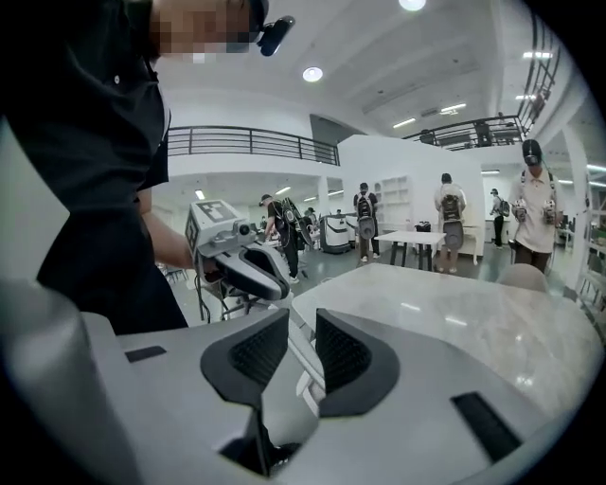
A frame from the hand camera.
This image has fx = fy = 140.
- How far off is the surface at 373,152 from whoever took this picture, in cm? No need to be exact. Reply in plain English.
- The depth at the surface at 373,152 is 355 cm.
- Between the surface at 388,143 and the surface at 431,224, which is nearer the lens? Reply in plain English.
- When the surface at 431,224 and the surface at 388,143 are compared by distance to the camera, the closer is the surface at 431,224.
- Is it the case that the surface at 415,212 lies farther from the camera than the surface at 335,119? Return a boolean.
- false
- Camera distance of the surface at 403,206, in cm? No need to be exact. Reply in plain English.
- The image puts the surface at 403,206 at a depth of 319 cm.
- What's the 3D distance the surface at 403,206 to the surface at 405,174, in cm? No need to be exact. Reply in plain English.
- The surface at 403,206 and the surface at 405,174 sit about 81 cm from each other.
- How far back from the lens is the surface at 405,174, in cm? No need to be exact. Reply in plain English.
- The z-distance from the camera to the surface at 405,174 is 300 cm.
